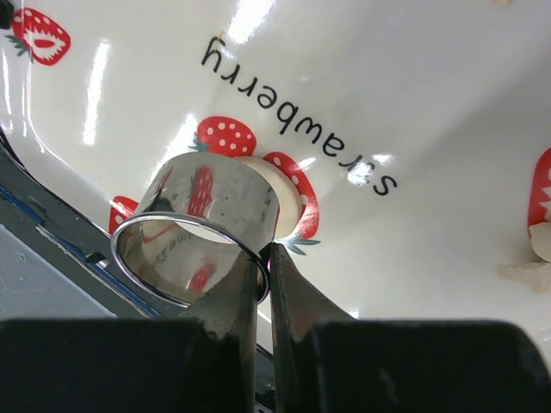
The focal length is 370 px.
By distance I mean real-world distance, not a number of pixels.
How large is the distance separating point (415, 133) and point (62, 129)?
0.714 feet

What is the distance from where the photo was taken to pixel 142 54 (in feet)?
0.609

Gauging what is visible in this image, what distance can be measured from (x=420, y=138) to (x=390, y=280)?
85 mm

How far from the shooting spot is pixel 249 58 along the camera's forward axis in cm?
16.5

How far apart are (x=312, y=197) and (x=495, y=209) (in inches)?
3.26

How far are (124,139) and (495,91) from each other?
19.4 centimetres

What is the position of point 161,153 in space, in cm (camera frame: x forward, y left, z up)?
(21.9, 6.7, 3.1)

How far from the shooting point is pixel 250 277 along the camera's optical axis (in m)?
0.105

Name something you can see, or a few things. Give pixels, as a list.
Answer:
- round pale wrapper (284, 202)
- shiny metal ring cutter (198, 228)

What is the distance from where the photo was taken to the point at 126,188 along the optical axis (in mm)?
248

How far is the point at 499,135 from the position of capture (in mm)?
143

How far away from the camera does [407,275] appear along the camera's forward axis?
0.198 metres

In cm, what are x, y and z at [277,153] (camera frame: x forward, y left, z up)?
(18.6, -0.1, 2.6)

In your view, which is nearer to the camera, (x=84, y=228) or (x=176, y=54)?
(x=176, y=54)

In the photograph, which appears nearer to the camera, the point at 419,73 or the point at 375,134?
the point at 419,73

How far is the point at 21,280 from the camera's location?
16.44 inches

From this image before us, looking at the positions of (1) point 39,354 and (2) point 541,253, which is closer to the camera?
(1) point 39,354

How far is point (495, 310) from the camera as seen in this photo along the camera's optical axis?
188mm
